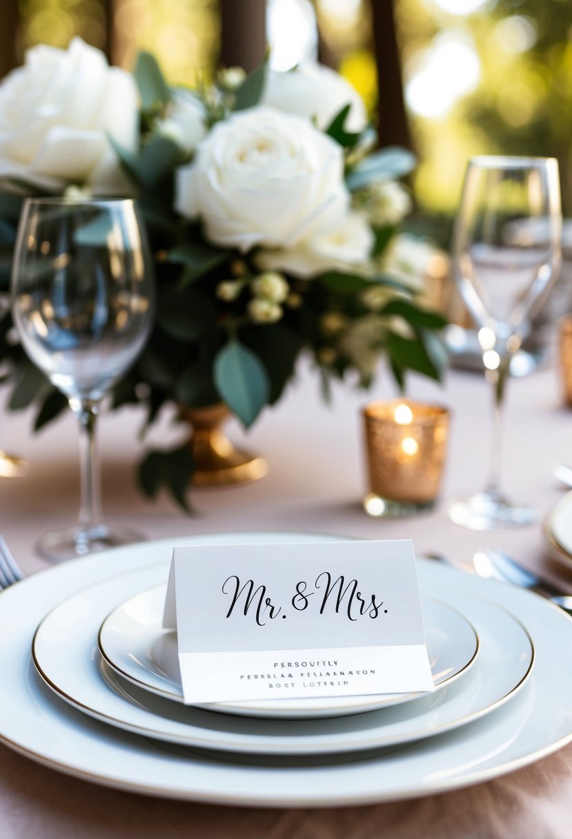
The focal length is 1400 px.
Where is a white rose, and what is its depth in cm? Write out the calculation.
Position in the image: (264, 181)
Edge pixels: (177, 186), (341, 176)
Apparent size = sqrt((341 - 177)**2 + (186 - 176)**2) = 164 px
True size ~ 9.3 cm
Depth = focal length * true size / apparent size = 1400 * 9.3 / 164 = 79.4 cm
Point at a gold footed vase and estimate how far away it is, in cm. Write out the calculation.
Position in the image: (219, 450)
Edge pixels: (189, 408), (241, 482)
Apparent size = sqrt((241 - 189)**2 + (482 - 408)**2) = 90 px
True size ~ 5.8 cm
Depth = focal length * true size / apparent size = 1400 * 5.8 / 90 = 90.2 cm
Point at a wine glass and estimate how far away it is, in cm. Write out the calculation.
Position in the image: (504, 290)
Edge pixels: (489, 528), (514, 159)
Apparent size = sqrt((514 - 489)**2 + (528 - 159)**2) = 370 px
True size ~ 21.9 cm
Depth = focal length * true size / apparent size = 1400 * 21.9 / 370 = 82.9 cm
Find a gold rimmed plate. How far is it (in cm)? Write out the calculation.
Position in the image: (274, 736)
Edge pixels: (39, 672), (513, 695)
Apparent size = sqrt((513 - 39)**2 + (695 - 672)**2) = 475 px
True size ~ 18.2 cm
Depth = focal length * true size / apparent size = 1400 * 18.2 / 475 = 53.6 cm
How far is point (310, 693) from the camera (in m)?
0.537
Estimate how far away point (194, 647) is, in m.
0.553
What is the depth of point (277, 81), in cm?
84.8
